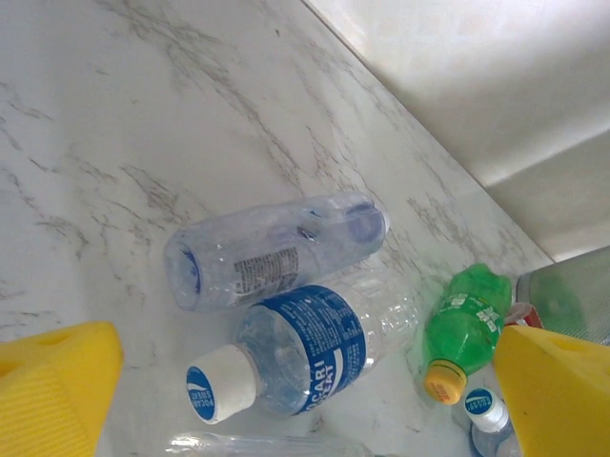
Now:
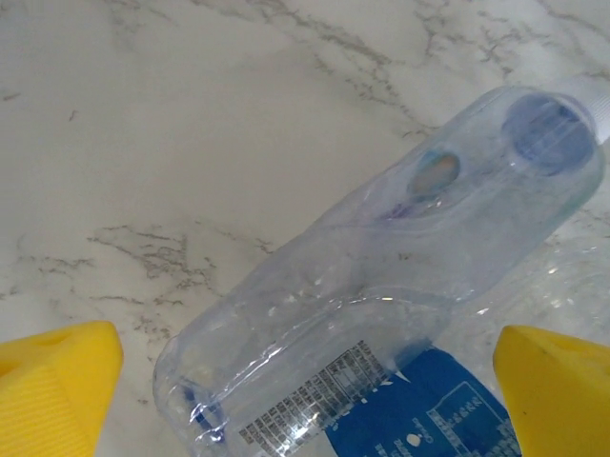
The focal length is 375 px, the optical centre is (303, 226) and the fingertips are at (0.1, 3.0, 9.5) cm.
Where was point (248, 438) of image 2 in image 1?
[237, 268]
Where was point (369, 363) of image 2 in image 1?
[294, 259]
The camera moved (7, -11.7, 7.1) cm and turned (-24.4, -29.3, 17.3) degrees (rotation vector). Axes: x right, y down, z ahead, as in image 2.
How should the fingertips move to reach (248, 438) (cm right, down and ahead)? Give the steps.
Same point in image 1: (237, 268)
Lens distortion: small
Corrected for the turn = (237, 268) rotated by (24.4, 29.3, -17.3) degrees = (426, 89)
Disparity in y = 89 - 438 = -349 px
Pixels from centre = 89 - 226 = -137 px
Depth = (focal length * move down - pixels from centre * move ahead) / disparity = (375 * (-11.7) - (-137) * 7.1) / (-349) = (-4387.5 - (-972.7)) / (-349) = -3414.8 / (-349) = 9.8 cm
Right of the camera = (x - centre x) * depth / focal length = (248 - 303) * 9.8 / 375 = -1.4 cm
Down from the camera = (y - centre y) * depth / focal length = (438 - 226) * 9.8 / 375 = 5.5 cm
Offset = (right, down, depth) - fingertips = (-1.4, 5.5, 9.8) - (0.1, 3.0, 9.5) = (-1.5, 2.5, 0.3) cm
Between the fingers? no
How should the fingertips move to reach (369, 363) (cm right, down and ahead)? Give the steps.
Same point in image 1: (294, 259)
Lens distortion: small
Corrected for the turn = (294, 259) rotated by (24.4, 29.3, -17.3) degrees = (493, 53)
Disparity in y = 53 - 363 = -310 px
Pixels from centre = 53 - 226 = -173 px
Depth = (focal length * move down - pixels from centre * move ahead) / disparity = (375 * (-11.7) - (-173) * 7.1) / (-310) = (-4387.5 - (-1228.3)) / (-310) = -3159.2 / (-310) = 10.2 cm
Right of the camera = (x - centre x) * depth / focal length = (369 - 303) * 10.2 / 375 = 1.8 cm
Down from the camera = (y - centre y) * depth / focal length = (363 - 226) * 10.2 / 375 = 3.7 cm
Offset = (right, down, depth) - fingertips = (1.8, 3.7, 10.2) - (0.1, 3.0, 9.5) = (1.7, 0.7, 0.7) cm
Between the fingers? maybe
